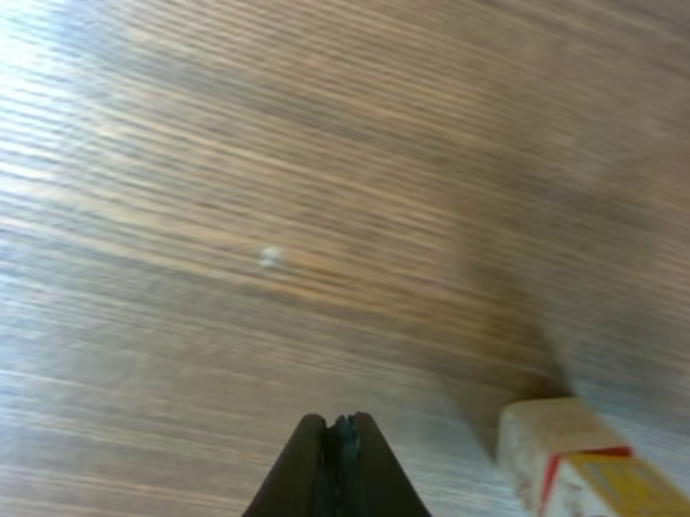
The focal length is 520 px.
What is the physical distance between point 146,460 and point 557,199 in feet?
0.534

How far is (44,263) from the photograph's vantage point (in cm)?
15.3

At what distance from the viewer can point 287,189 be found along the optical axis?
15.7cm

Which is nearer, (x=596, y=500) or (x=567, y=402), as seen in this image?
(x=596, y=500)

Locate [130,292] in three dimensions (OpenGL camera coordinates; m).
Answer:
(-0.066, -0.010, -0.159)

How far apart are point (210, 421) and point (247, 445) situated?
16 mm

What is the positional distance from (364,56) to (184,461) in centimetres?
14.4

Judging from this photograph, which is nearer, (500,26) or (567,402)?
(500,26)

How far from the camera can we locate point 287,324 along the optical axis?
169 mm

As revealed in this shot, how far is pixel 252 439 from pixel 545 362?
107mm

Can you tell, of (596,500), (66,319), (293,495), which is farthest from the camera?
(66,319)

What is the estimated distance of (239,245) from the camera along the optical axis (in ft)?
0.524

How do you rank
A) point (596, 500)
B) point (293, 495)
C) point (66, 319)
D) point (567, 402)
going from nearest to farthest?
point (293, 495) < point (596, 500) < point (66, 319) < point (567, 402)

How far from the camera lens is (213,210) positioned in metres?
0.156

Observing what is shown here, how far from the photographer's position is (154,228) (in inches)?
6.10

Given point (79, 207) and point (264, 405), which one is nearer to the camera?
point (79, 207)

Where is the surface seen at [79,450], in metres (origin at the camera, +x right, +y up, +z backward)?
(-0.088, -0.064, -0.170)

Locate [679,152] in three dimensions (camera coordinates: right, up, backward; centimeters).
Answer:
(11.2, 3.5, -17.3)

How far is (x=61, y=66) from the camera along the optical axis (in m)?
0.140

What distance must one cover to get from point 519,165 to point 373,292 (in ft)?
0.202

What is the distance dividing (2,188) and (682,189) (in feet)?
0.705

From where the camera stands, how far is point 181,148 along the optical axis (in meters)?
0.150

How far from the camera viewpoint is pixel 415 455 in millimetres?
189
